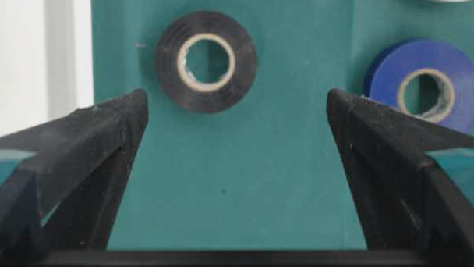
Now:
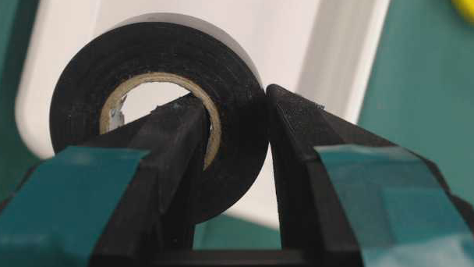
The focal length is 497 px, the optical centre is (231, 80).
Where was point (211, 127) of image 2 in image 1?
moved
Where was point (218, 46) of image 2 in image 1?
moved
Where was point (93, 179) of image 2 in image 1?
on the gripper
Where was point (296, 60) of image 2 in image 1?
[37, 22]
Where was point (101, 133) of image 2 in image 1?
on the gripper
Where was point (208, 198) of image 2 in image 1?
moved
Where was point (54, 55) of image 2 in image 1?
out of view
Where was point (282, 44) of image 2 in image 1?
[17, 9]
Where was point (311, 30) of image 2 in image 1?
out of view
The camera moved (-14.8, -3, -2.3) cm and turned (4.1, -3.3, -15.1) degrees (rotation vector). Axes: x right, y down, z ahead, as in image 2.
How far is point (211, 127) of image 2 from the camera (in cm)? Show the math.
Same point in image 1: it moved, so can't triangulate
Depth: about 15.2 cm
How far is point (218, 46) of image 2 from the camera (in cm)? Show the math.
Same point in image 1: it moved, so can't triangulate
Depth: about 14.4 cm
